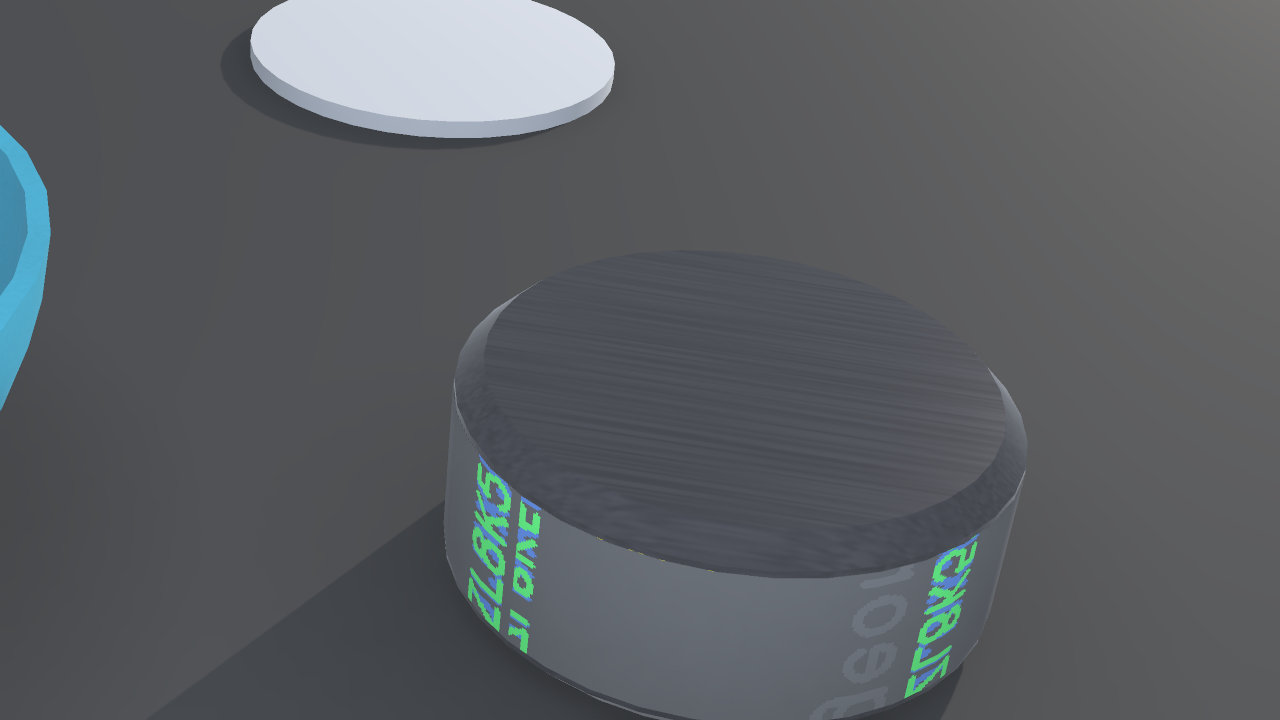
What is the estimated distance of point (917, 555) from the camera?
0.254 m

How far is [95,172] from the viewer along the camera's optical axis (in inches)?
15.42

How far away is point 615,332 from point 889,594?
0.200ft

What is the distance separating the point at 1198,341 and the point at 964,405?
0.119 m

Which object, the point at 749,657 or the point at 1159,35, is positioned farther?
the point at 1159,35

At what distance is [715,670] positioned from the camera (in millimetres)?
256

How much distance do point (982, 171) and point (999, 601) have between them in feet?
0.538

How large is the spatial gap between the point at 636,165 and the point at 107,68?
0.406ft

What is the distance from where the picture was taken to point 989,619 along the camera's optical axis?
0.968ft

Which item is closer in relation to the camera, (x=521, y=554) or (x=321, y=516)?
(x=521, y=554)

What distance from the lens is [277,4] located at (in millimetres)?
482

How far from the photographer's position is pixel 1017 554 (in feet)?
1.020

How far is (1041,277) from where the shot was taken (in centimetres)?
39.7

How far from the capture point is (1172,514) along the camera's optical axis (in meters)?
0.326

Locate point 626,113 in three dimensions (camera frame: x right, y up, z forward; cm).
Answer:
(-0.3, 5.7, 44.7)

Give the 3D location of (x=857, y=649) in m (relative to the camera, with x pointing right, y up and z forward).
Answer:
(0.029, -0.039, 0.258)

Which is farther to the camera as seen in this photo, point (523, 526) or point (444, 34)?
point (444, 34)
